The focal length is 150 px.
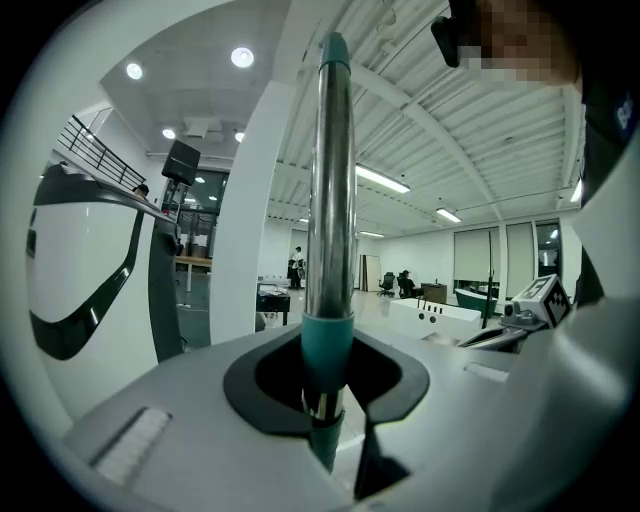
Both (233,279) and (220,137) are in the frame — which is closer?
(233,279)

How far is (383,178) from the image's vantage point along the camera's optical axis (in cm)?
209.5

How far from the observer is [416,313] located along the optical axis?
2167mm

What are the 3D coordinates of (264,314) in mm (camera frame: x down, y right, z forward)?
(771, -711, 1702)

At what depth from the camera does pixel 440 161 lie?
180.3 centimetres

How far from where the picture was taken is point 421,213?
3824 millimetres

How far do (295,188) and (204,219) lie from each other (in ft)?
15.226

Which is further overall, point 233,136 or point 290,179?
point 233,136

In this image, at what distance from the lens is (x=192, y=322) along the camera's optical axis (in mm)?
1503

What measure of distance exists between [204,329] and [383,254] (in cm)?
632.1

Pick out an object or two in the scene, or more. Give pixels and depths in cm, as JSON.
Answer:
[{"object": "teal collar", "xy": [327, 353], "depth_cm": 7.1}]

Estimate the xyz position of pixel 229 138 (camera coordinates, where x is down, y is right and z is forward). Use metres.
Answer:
(-4.318, -3.524, 4.358)

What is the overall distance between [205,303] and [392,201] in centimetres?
456.0

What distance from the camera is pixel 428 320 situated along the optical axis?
1957 mm

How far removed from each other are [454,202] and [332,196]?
4.446 metres

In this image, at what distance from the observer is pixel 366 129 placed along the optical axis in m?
1.583

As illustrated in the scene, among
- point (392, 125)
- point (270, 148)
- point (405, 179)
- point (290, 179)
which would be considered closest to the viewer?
point (270, 148)

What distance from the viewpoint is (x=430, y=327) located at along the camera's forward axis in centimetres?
190.0
